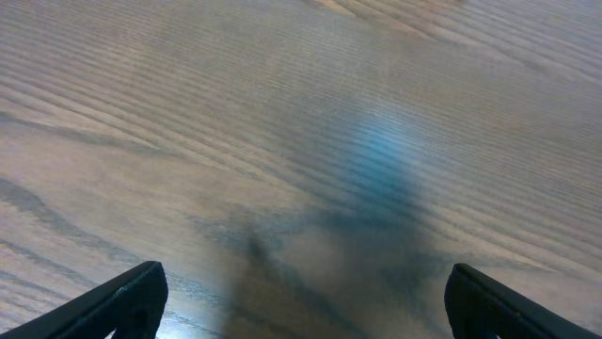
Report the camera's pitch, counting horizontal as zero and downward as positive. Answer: approx. 65 deg
